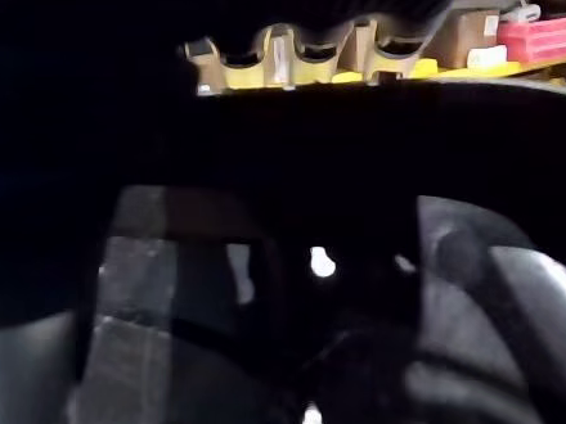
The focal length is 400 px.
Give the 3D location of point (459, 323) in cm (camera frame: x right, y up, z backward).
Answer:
(4.4, -2.8, -10.3)

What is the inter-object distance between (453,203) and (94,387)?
0.335 ft

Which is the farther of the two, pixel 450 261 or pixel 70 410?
pixel 450 261

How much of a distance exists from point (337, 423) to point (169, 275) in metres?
0.06

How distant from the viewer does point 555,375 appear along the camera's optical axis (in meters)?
0.09

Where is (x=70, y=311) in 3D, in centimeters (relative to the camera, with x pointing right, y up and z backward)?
(-4.1, -1.9, -7.5)

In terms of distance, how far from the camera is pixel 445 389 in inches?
3.78

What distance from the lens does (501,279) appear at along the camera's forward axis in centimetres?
10.0

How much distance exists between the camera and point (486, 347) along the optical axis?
3.89 inches

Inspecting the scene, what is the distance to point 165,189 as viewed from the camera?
0.10 m

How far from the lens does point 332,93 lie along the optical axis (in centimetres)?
9.2

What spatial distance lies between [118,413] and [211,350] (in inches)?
1.04

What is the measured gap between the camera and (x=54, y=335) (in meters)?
0.07

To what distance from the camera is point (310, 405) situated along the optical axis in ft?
0.32

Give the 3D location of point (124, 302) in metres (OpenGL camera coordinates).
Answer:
(-0.045, -0.026, -0.111)

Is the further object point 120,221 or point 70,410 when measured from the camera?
point 120,221

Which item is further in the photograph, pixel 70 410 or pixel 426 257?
pixel 426 257

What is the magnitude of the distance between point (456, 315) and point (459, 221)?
0.078 feet

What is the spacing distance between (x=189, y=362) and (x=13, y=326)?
0.156ft

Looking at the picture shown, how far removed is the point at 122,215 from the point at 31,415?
4.9 centimetres

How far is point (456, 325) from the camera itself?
103mm
